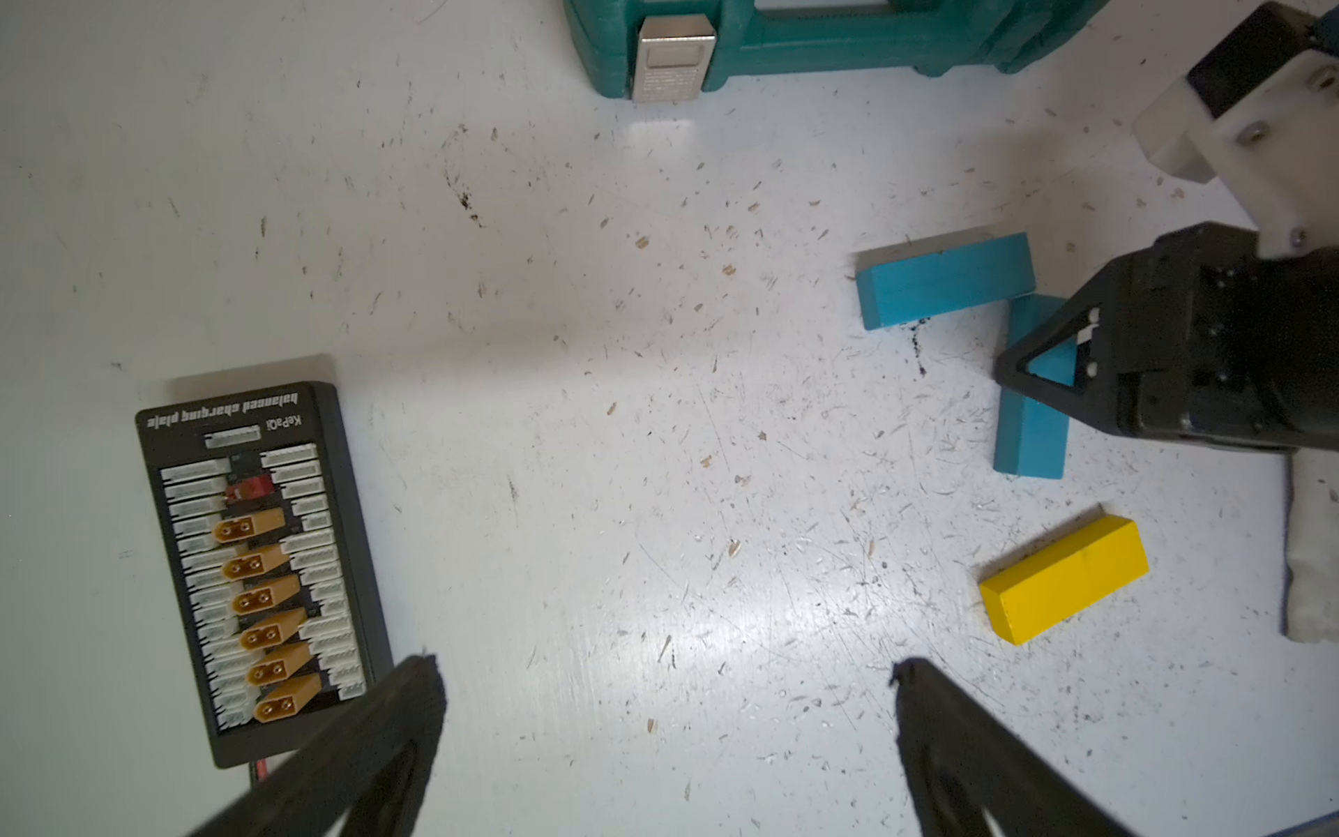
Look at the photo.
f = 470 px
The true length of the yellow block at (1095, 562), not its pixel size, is 9.8 centimetres.
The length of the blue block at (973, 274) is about 9.3 centimetres.
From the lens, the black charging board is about 19.3 centimetres away.
